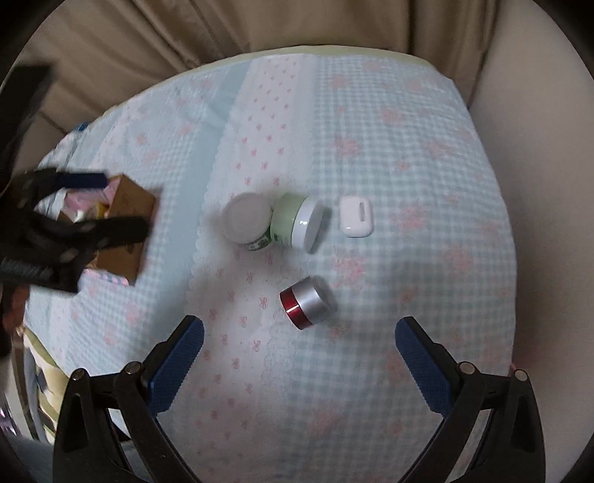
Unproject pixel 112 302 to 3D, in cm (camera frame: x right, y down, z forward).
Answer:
(-36.0, 9.7, 32.9)

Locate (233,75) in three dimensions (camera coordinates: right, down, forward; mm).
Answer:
(-165, -463, 443)

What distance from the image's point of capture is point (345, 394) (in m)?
0.236

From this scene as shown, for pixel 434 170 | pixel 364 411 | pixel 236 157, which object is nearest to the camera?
pixel 364 411

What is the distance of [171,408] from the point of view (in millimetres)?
256

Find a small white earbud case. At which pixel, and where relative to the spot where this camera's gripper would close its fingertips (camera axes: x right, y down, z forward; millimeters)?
(356, 216), offset (76, -84, 156)

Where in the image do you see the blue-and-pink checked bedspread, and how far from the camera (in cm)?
[408,156], 31.3 cm

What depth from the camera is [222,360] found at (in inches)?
10.73

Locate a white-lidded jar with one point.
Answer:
(246,217)

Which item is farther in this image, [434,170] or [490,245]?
[434,170]

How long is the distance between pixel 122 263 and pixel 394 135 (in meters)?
0.510

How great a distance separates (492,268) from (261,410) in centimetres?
38.1

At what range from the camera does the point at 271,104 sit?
1.269 ft

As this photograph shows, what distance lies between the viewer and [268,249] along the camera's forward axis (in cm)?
30.7

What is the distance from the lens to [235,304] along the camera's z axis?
29.4cm

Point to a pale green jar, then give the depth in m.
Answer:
[294, 222], 0.249 m

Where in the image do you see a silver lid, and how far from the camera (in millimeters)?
(304, 303), 239 millimeters

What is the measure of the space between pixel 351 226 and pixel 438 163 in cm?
20.1

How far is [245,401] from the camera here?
0.821 feet

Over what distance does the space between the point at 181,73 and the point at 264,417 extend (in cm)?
94.9

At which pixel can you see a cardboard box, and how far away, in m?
(129, 201), 0.304 m

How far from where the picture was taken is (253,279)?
299mm

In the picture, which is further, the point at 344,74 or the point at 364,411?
the point at 344,74
